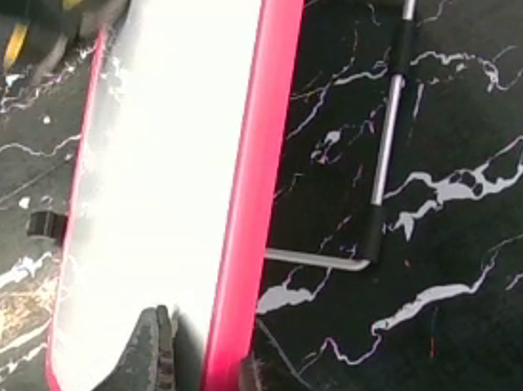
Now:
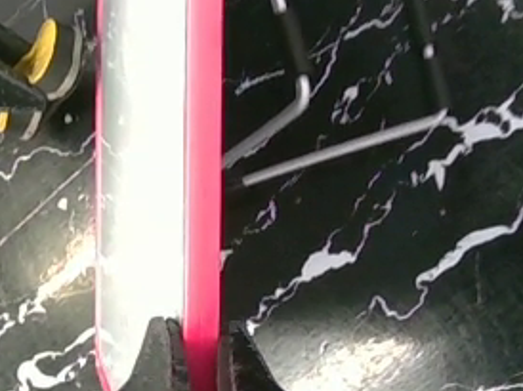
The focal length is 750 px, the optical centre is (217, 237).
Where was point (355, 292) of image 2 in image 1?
[308, 332]
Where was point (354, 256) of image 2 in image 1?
[312, 295]
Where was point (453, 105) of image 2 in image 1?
[430, 163]
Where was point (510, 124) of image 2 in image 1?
[483, 188]
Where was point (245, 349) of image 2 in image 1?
on the gripper
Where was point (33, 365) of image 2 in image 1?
out of view
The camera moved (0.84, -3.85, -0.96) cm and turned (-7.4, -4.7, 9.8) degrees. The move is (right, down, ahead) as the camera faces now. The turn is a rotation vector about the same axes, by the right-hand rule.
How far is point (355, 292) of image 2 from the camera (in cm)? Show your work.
Match in image 1: (308, 332)
Lens distortion: small
With the camera's turn undone = (308, 332) rotated by (7.4, 4.7, -9.8) degrees = (377, 213)
Disparity in y = 213 − 292 = -79 px
Pixels from centre = 213 − 237 = -24 px
Depth = (focal length × move down − pixels from centre × move ahead) / disparity = (750 × (-3.85) − (-24) × (-0.96)) / (-79) = (-2887.5 − 23.04) / (-79) = -2910.54 / (-79) = 36.8 cm
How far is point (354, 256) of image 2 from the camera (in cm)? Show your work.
Match in image 1: (312, 295)
Lens distortion: small
With the camera's turn undone = (312, 295) rotated by (7.4, 4.7, -9.8) degrees = (375, 176)
Disparity in y = 176 − 256 = -80 px
Pixels from centre = 176 − 237 = -61 px
Depth = (focal length × move down − pixels from centre × move ahead) / disparity = (750 × (-3.85) − (-61) × (-0.96)) / (-80) = (-2887.5 − 58.56) / (-80) = -2946.06 / (-80) = 36.8 cm
